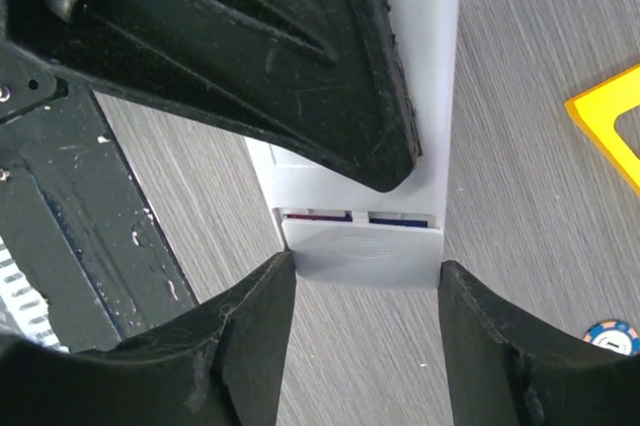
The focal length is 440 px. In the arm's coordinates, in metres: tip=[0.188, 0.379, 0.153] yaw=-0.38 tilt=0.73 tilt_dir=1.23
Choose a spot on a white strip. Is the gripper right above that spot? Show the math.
White strip: at (24, 303)
Spot straight below the gripper: (366, 265)
Error right in the picture ≈ -0.246 m
Error up in the picture ≈ -0.070 m
Picture right, in the arm's axes = (cos(yaw), sin(yaw)) = (cos(-0.38), sin(-0.38)) = (0.929, -0.371)
Picture up, in the arm's axes = (-sin(yaw), cos(yaw)) = (0.371, 0.929)
Move = error right × picture right + error up × picture up = -0.246 × (0.929, -0.371) + (-0.070) × (0.371, 0.929) = (-0.255, 0.026) m
New position = tip + move = (0.188, 0.379) + (-0.255, 0.026) = (-0.067, 0.405) m
Length of the move = √((-0.255)² + 0.026²) = 0.256 m
Lined up (within 0.02 m)? 0.256 ≥ 0.02, so no
